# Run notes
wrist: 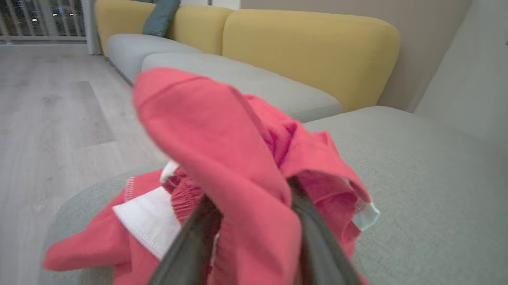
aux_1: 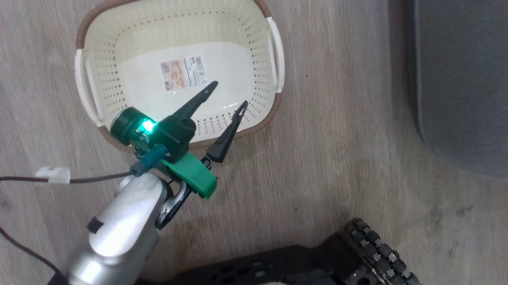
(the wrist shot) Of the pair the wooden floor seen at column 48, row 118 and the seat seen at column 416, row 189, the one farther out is the wooden floor.
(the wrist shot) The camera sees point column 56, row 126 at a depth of 1.08 m.
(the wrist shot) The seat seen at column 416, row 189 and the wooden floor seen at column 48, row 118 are 1.72 m apart.
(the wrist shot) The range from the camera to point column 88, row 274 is 0.18 m.
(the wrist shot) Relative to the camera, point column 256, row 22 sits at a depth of 1.28 m.
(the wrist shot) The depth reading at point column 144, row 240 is 0.15 m.
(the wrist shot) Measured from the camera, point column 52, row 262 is 0.14 m away.
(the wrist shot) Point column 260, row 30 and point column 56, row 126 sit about 1.32 m from each other.
